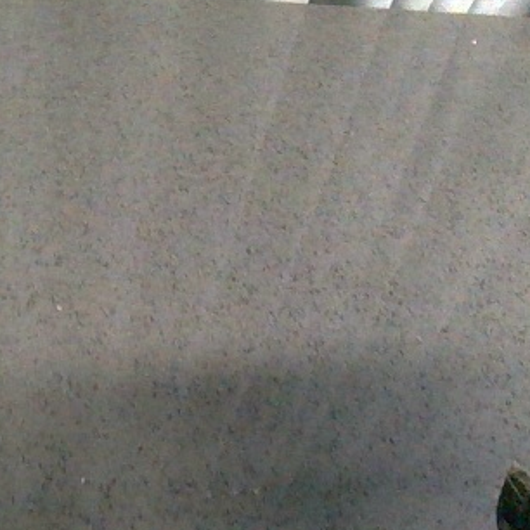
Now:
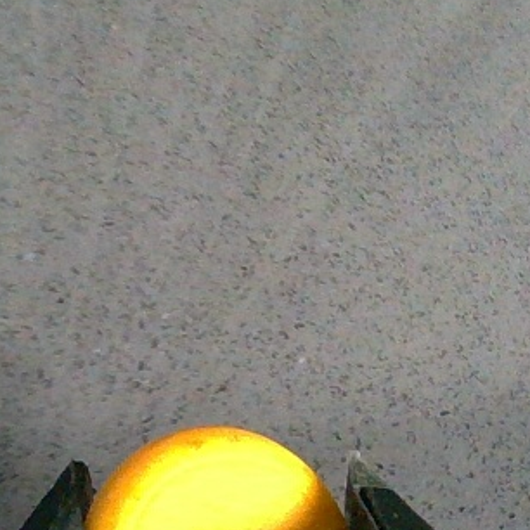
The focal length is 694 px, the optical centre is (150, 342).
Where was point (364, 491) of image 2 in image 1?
on the gripper
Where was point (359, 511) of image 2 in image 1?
on the gripper
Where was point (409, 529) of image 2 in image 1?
on the gripper
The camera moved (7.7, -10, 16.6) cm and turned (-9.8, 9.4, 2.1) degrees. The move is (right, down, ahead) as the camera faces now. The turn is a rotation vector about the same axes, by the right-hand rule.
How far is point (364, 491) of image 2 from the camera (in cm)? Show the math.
In image 1: it moves with the camera, so can't triangulate
Depth by eye ≈ 9.2 cm
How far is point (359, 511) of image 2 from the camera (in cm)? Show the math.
In image 1: it moves with the camera, so can't triangulate
Depth by eye ≈ 9.2 cm
